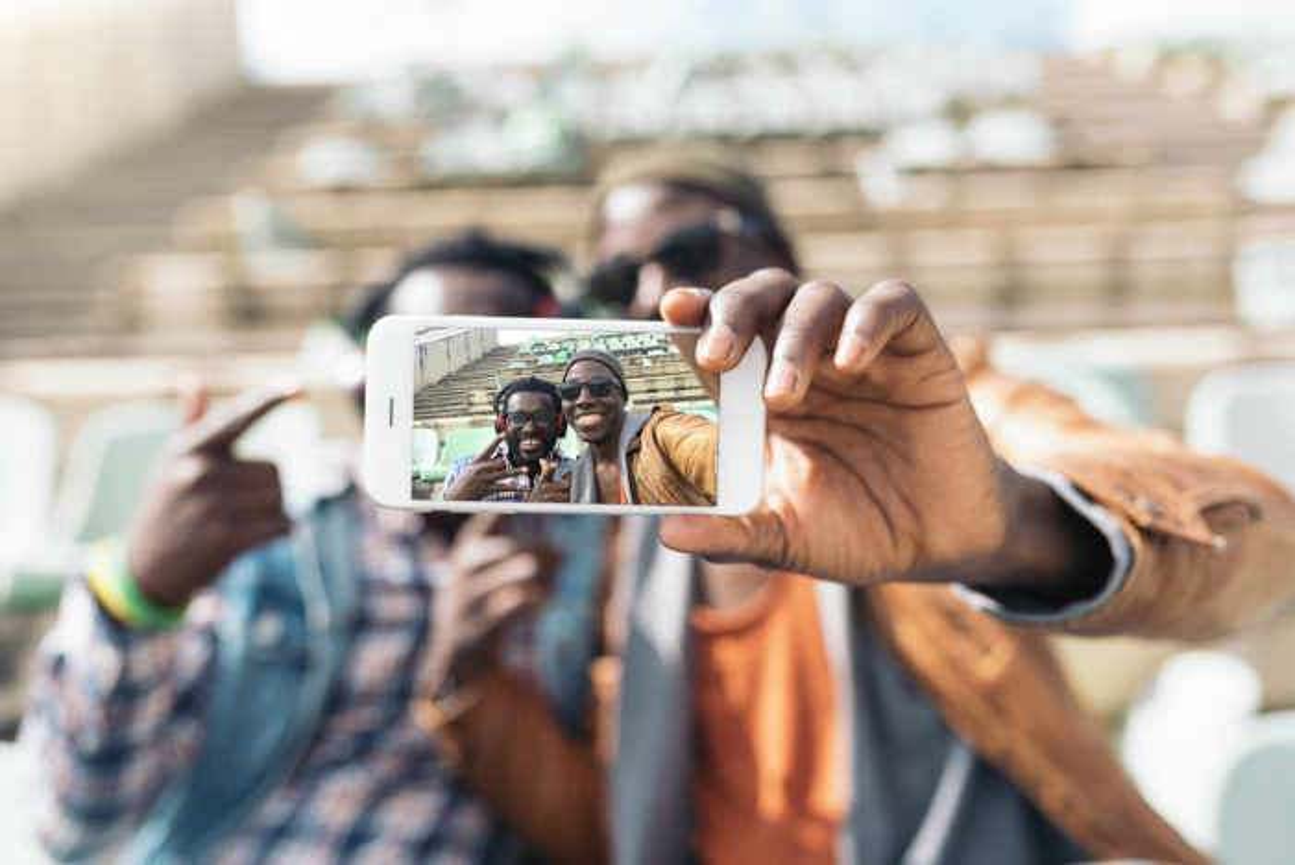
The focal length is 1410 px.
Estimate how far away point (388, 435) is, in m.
0.536
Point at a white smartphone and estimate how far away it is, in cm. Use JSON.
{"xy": [556, 416], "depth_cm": 52.4}
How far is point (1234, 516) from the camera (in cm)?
64.3
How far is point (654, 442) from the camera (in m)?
0.530
